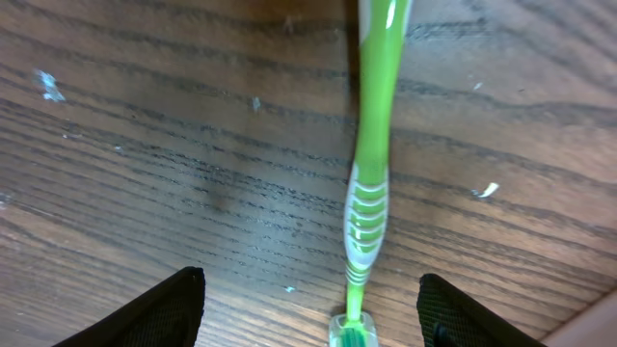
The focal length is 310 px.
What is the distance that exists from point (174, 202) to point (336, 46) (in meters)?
0.075

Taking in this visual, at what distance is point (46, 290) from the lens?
132mm

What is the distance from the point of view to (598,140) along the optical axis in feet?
0.310

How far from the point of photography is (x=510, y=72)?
86 millimetres

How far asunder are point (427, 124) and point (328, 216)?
45 millimetres

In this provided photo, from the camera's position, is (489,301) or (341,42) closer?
(341,42)

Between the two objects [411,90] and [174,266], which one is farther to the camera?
[174,266]

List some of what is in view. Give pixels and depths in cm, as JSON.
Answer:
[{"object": "toothbrush", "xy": [369, 173], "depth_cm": 9.7}]

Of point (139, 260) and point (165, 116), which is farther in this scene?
point (139, 260)

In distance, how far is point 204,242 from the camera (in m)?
0.117

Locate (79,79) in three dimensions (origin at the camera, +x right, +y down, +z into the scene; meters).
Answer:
(-0.066, -0.027, 0.089)

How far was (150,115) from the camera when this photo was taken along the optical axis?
0.094 m

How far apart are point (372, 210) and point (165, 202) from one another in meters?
0.071

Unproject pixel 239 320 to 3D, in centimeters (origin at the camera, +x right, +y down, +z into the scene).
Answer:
(-3.2, 6.5, 13.9)

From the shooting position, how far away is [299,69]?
3.40 inches

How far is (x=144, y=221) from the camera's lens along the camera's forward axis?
11.3 cm

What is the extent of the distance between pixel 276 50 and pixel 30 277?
13.9 centimetres

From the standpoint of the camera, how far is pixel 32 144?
0.099 meters
